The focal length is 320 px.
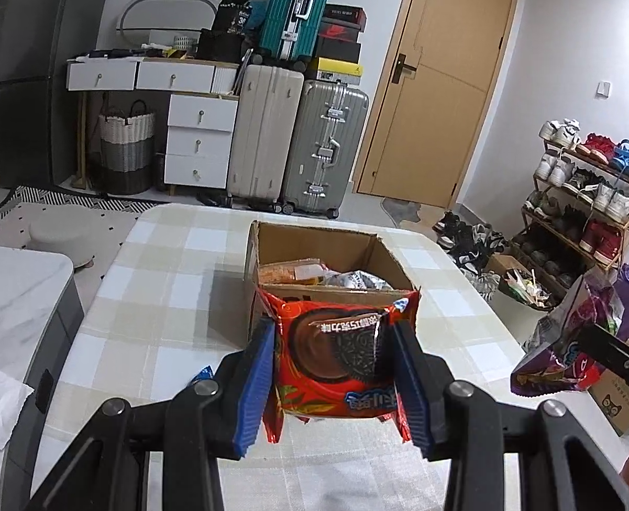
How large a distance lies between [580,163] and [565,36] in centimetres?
150.0

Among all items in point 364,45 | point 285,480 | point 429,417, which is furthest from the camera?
point 364,45

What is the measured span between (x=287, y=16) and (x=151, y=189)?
58.48 inches

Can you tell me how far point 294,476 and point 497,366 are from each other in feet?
1.387

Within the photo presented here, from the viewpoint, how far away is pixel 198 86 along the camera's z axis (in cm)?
162.6

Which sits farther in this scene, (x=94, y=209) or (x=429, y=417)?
(x=94, y=209)

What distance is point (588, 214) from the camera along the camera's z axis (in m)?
1.596

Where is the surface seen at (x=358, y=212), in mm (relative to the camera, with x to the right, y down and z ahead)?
(359, -350, 2606)

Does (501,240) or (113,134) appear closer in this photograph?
(113,134)

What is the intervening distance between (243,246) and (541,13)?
12.560 ft

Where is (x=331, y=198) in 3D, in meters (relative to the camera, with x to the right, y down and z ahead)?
(0.116, -0.398, 2.228)

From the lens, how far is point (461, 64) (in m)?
2.584

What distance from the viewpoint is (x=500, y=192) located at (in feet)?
9.319

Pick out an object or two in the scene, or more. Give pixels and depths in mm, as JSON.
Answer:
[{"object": "red Oreo packet", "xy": [338, 360], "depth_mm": 105}, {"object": "open cardboard box", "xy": [291, 245], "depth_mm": 537}, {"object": "shoe rack", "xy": [589, 198], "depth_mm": 1451}]

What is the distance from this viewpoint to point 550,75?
207.8 centimetres

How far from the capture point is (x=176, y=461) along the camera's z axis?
51 millimetres

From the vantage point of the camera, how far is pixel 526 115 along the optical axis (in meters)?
2.461

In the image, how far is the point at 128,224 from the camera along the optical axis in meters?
1.676
